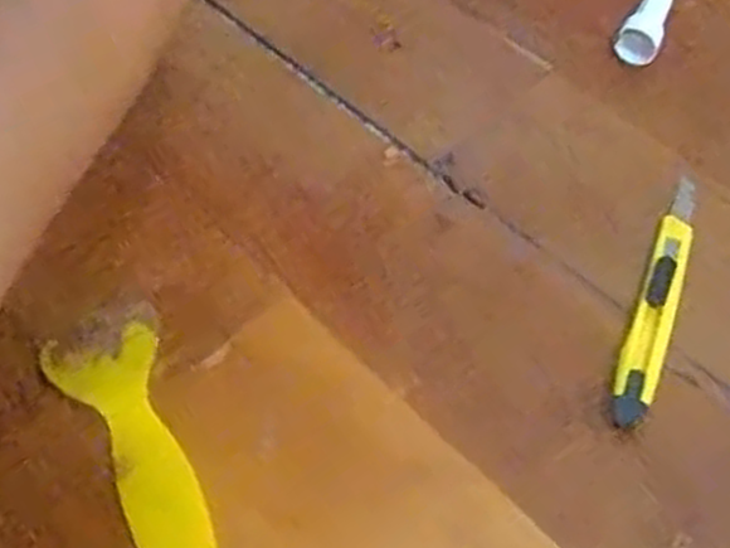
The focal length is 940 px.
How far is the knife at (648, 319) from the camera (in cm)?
39.6
